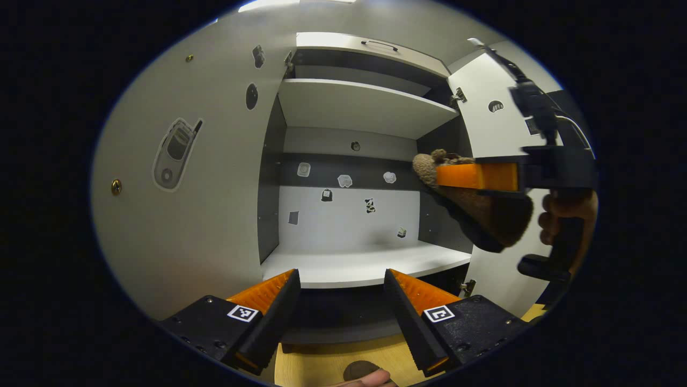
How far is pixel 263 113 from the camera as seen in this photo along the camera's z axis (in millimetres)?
216

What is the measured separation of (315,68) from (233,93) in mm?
421

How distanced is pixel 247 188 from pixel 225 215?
67mm

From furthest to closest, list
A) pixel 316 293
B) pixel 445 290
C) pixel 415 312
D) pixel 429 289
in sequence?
1. pixel 316 293
2. pixel 445 290
3. pixel 429 289
4. pixel 415 312

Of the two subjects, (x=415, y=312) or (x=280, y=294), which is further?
(x=280, y=294)

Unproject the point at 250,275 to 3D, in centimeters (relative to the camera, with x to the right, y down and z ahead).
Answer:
(-12.8, 12.3, 18.9)

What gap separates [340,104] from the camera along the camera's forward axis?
38.4 centimetres

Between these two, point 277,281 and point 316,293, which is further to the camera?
point 316,293

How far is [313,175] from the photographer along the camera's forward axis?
0.513m

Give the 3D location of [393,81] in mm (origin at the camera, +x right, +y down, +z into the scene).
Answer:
(167, -431, 426)

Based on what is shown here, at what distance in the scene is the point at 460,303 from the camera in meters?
0.061

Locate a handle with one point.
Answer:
[379,44]

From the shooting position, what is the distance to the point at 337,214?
528mm

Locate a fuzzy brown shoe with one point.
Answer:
(483, 209)

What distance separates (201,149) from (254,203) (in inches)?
5.75

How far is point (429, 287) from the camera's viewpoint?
99 millimetres

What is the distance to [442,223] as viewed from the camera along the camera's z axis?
442mm

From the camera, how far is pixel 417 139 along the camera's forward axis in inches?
22.39

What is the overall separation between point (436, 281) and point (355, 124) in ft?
2.015
